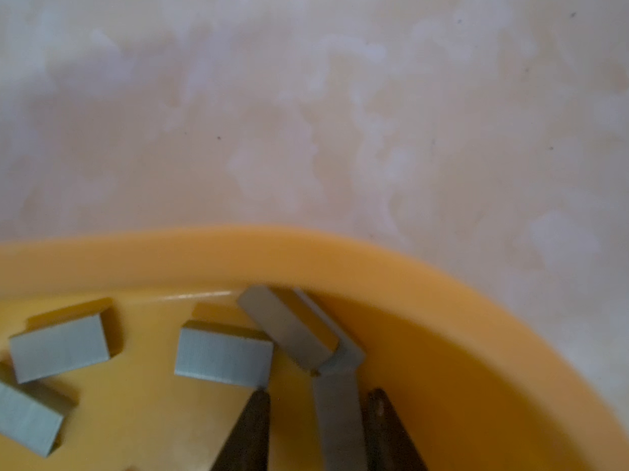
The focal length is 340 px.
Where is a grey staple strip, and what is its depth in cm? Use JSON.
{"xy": [52, 350], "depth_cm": 9.4}
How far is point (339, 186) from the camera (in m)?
0.10
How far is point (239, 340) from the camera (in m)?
0.09
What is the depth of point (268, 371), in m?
0.09
